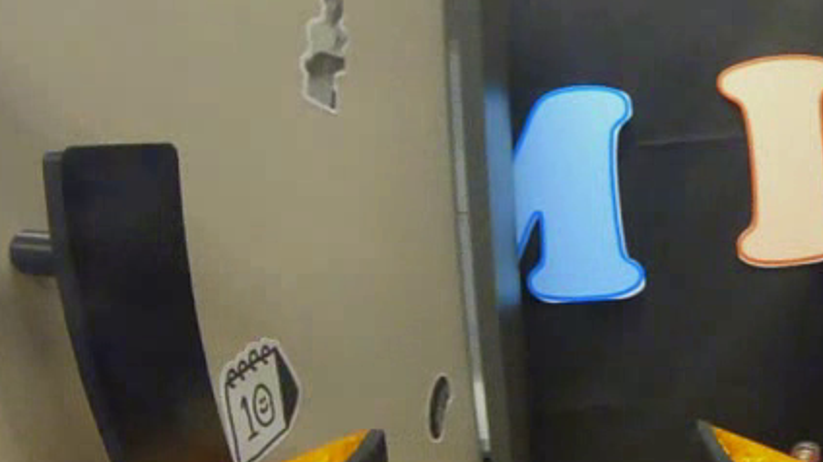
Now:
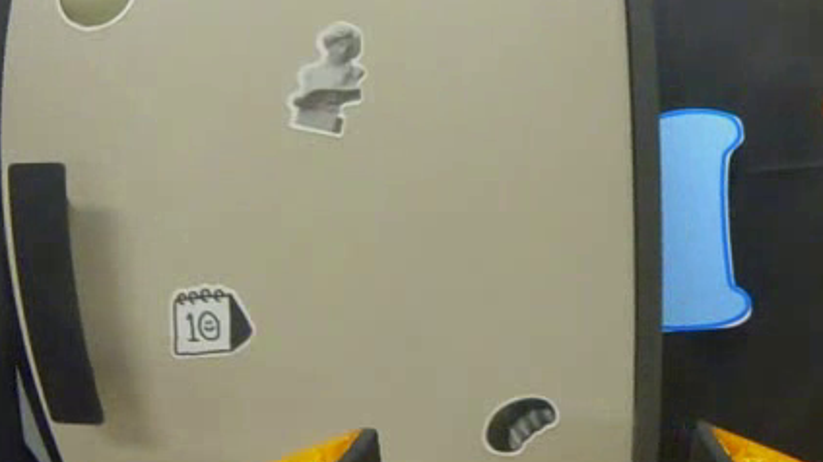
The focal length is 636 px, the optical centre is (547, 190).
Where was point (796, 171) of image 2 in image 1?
[685, 145]
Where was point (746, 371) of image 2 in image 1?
[639, 343]
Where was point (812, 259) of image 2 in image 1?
[702, 230]
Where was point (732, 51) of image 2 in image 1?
[619, 28]
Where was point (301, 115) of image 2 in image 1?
moved
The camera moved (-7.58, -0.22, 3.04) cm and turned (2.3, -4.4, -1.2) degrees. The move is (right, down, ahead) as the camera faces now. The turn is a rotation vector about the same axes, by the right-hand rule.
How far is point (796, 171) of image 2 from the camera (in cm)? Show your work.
Same point in image 1: (685, 145)
Lens distortion: too large to triangulate
Estimated depth ≈ 75.9 cm
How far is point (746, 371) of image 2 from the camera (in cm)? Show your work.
Same point in image 1: (639, 343)
Lens distortion: too large to triangulate
Estimated depth ≈ 74.9 cm
